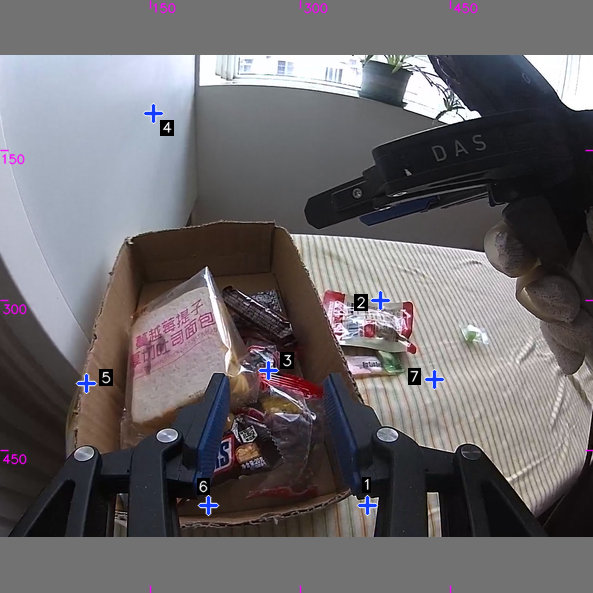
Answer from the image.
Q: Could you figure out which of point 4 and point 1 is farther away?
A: Point 4
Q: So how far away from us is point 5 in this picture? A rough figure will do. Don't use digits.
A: Five inches
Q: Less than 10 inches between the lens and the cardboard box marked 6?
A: Yep
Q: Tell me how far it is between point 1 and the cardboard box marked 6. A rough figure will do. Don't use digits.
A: Four inches
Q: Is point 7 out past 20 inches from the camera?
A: Nope
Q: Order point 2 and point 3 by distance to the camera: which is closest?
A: Point 3
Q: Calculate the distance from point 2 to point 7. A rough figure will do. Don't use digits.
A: Four inches
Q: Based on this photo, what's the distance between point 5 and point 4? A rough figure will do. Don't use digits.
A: Fifteen inches
